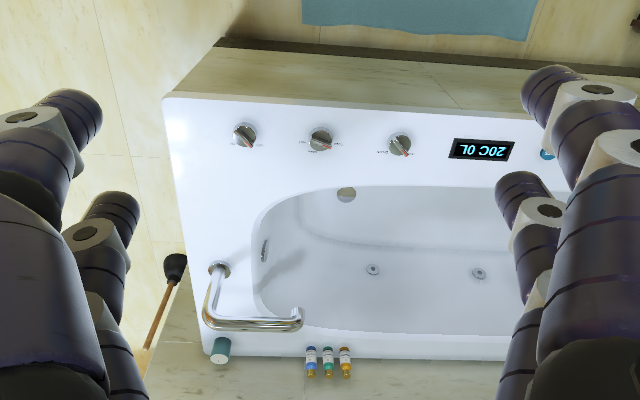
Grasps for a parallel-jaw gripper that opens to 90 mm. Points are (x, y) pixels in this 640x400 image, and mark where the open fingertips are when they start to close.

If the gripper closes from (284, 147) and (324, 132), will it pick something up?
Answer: No

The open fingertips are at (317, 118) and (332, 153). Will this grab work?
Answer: Yes

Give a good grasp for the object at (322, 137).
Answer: [[303, 139], [338, 137]]

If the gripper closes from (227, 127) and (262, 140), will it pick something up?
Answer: Yes

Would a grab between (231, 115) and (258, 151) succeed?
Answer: Yes

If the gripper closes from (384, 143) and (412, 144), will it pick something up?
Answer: Yes

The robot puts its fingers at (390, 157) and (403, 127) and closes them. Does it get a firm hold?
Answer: Yes

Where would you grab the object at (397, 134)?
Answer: [[382, 150], [415, 135]]

